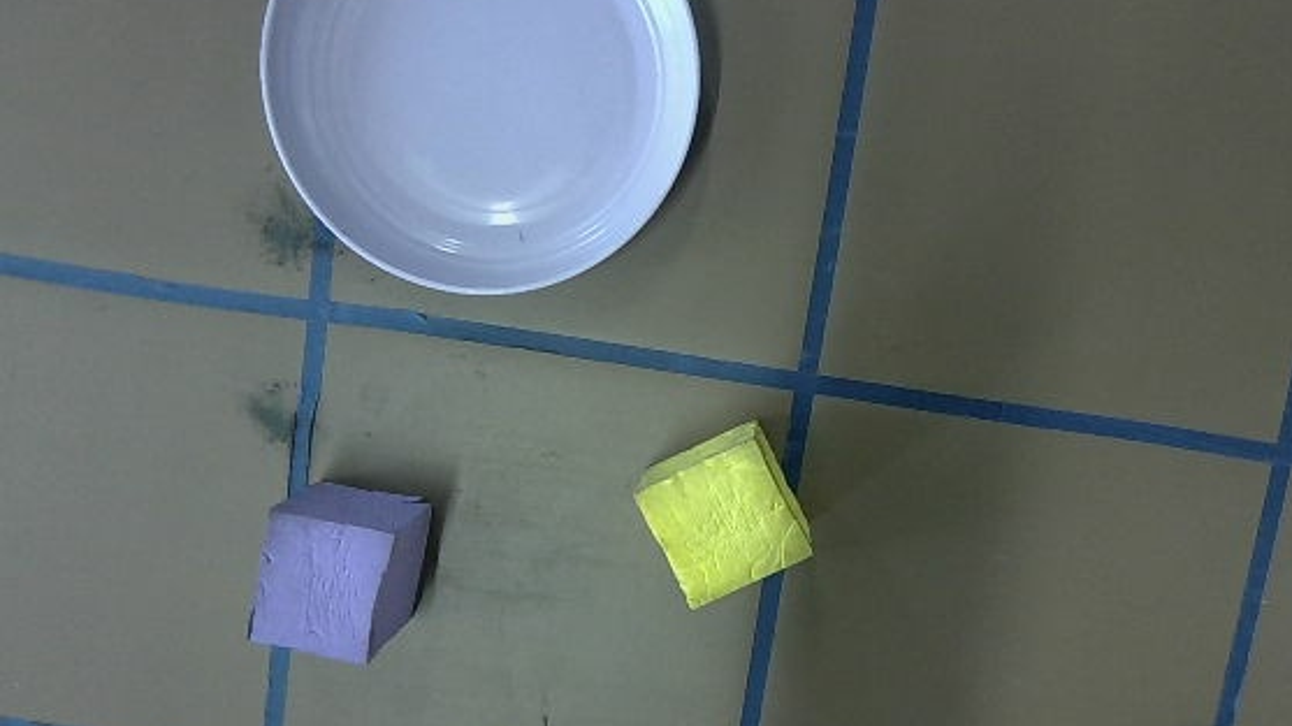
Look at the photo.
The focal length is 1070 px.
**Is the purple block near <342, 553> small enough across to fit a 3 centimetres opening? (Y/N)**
N.

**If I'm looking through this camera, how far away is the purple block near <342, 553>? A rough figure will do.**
Approx. 19 inches.

